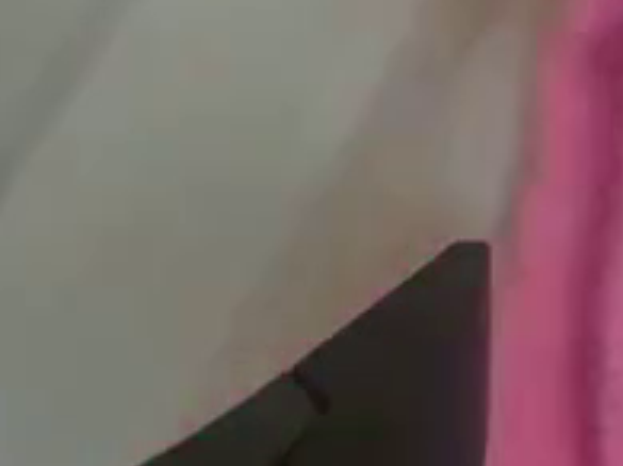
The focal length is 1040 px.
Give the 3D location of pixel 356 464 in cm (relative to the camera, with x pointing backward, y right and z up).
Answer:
(-6.4, 0.3, -1.4)

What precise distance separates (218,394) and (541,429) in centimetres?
5.6

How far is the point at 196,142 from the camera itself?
184 mm

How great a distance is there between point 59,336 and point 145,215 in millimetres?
23

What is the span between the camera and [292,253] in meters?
0.187

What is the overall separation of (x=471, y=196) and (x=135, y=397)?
6.6 centimetres

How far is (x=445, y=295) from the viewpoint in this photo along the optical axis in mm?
91

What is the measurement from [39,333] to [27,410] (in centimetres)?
1.2

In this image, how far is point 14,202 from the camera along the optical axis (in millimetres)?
182

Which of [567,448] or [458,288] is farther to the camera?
[567,448]

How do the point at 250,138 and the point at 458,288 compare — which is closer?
the point at 458,288

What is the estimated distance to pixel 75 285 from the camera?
0.184 m

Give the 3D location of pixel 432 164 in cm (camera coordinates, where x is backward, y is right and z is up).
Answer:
(-18.9, 2.2, 1.2)

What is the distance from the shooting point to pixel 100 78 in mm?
182

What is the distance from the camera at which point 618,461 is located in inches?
7.06

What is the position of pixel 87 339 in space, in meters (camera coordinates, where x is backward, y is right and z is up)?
(-0.184, -0.035, -0.017)

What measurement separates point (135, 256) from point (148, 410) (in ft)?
0.083

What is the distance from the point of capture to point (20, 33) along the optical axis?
180mm

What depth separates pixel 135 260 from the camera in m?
0.184
